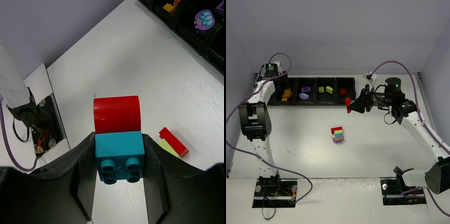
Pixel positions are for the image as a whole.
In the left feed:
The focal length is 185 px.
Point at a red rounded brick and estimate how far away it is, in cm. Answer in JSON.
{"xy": [116, 113], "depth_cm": 12.5}
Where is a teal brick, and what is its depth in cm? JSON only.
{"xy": [119, 151], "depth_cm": 11.6}
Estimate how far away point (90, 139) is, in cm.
12.7
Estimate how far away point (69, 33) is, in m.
0.717
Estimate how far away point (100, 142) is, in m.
0.122
